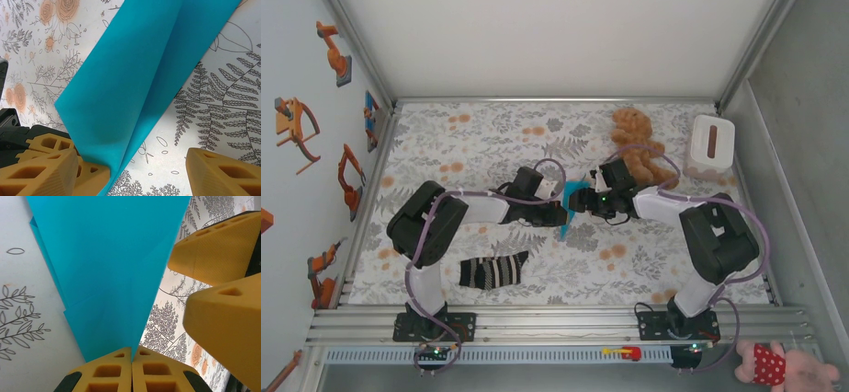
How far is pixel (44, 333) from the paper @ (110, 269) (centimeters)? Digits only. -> 4.3
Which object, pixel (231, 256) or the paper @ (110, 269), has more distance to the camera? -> pixel (231, 256)
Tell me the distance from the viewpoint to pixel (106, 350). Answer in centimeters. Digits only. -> 9.2
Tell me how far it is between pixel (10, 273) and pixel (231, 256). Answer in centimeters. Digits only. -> 12.9
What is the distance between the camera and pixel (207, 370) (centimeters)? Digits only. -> 22.5
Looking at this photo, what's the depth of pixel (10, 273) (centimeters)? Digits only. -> 6.5
